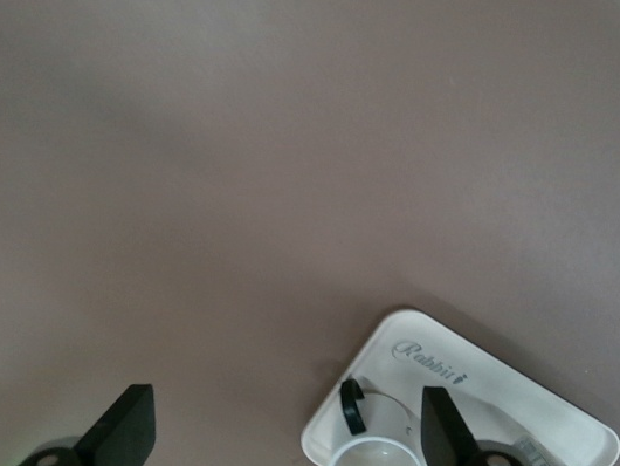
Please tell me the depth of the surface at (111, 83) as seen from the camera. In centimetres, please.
45.7 cm
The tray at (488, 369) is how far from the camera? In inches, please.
19.1 in
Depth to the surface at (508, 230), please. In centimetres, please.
45.6 cm
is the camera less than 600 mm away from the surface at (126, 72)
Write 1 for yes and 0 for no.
1
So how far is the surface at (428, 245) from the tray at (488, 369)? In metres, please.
0.154 m
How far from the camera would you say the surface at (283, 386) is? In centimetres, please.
51.2 cm
